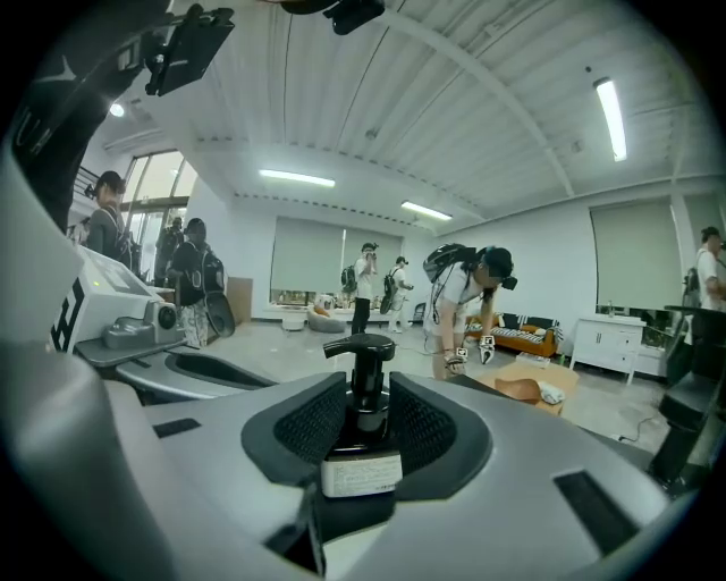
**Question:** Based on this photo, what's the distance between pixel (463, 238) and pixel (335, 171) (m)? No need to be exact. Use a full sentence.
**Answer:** As the crow flies, pixel (463, 238) to pixel (335, 171) is 3.45 meters.

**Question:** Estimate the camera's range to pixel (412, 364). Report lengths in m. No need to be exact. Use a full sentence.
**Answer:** From the viewpoint of this photo, pixel (412, 364) is 2.24 meters away.

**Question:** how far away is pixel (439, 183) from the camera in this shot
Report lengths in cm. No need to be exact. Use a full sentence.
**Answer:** Pixel (439, 183) lies at roughly 262 centimeters from the camera.

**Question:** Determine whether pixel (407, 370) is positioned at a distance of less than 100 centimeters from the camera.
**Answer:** No

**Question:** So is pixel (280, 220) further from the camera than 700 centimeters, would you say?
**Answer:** No

